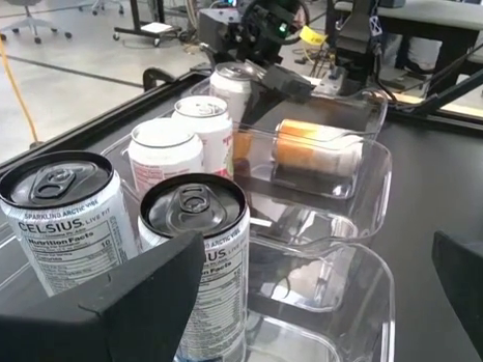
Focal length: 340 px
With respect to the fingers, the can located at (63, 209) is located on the left.
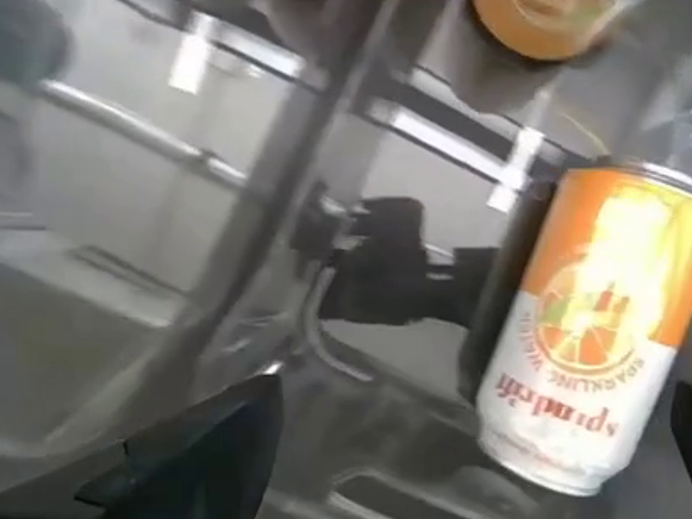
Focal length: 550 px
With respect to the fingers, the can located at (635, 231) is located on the right.
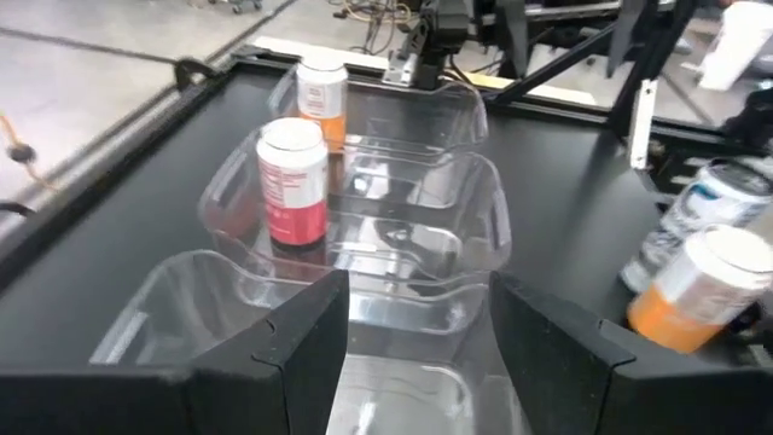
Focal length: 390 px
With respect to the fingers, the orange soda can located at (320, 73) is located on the left.
